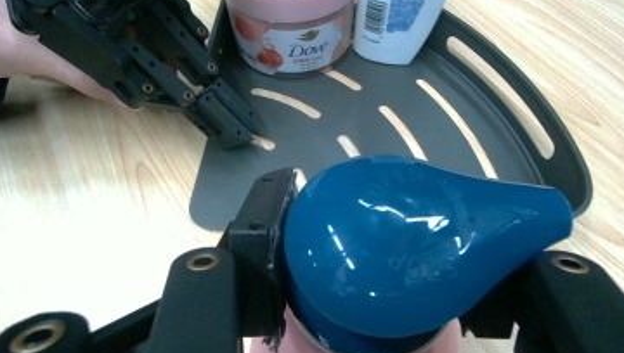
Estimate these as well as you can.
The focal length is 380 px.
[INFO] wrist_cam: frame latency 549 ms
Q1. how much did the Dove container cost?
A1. Can't tell from the photo.

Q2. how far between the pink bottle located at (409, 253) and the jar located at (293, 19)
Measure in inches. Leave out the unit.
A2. 8.2

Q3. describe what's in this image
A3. A glossy blue item with a pink part below it sits between black gripper fingers, in front of a dark slotted tray holding a Dove jar and a white bottle on a wood-grain table, with another black gripper at the left.

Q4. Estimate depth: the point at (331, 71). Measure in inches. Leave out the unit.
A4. 11.4

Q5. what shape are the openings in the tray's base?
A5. They are long, narrow slots with rounded ends.

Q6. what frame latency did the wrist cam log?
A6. The logged frame latency is 549 ms.

